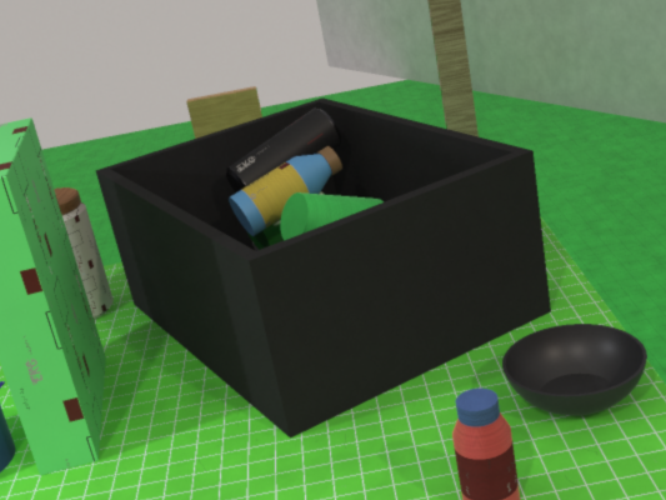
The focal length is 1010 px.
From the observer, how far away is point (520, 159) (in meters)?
0.929

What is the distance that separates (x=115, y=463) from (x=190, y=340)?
0.185m

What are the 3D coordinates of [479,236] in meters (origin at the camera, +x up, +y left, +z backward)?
(0.012, -0.135, -0.927)

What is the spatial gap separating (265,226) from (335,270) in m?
0.244

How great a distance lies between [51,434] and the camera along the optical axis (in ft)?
2.899

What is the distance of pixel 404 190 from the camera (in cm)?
114.2

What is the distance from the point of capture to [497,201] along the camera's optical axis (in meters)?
0.928

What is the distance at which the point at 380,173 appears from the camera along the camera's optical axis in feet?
3.860

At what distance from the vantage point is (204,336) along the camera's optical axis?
3.272 ft

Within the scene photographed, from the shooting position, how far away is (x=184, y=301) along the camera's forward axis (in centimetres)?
101.6

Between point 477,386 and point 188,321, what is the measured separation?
0.311 m

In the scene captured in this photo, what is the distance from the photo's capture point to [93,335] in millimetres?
1037

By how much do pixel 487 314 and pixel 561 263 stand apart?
180mm

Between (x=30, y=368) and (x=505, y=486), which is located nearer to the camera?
(x=505, y=486)

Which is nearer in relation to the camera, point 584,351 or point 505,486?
point 505,486

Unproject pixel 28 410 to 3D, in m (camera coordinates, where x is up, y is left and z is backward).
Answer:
(-0.137, 0.261, -0.872)
